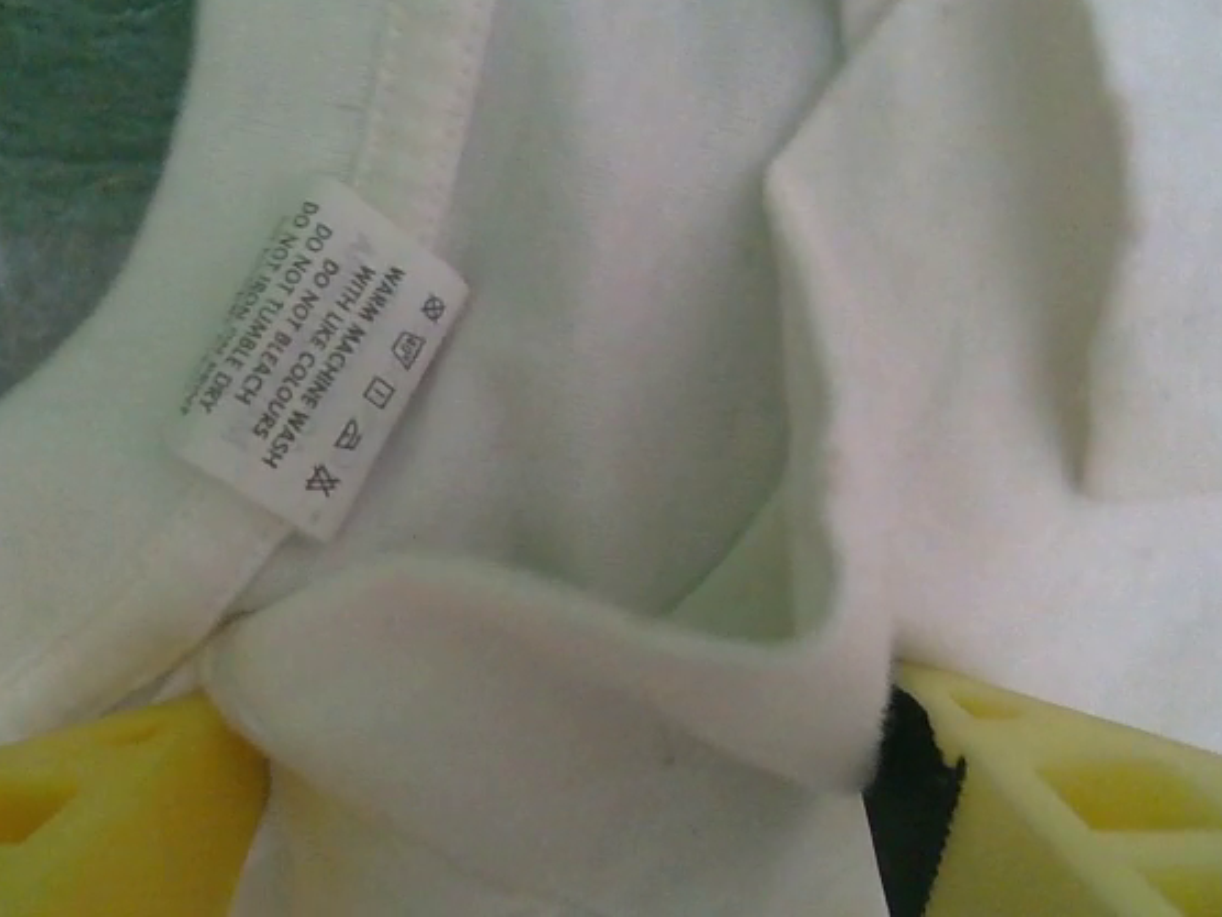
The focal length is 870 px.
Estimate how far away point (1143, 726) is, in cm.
10.4
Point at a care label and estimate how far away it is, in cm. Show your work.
Pixel: (315, 361)
Opposite edges: (242, 493), (394, 222)
Apparent size = sqrt((394 - 242)^2 + (493 - 222)^2) = 311 px
Real size: about 3.1 cm
Distance from the camera = focal length * real size / apparent size = 870 * 3.1 / 311 = 8.7 cm
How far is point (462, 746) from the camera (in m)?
0.089
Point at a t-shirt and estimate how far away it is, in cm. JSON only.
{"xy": [552, 709], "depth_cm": 8.9}
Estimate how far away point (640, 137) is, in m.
0.090
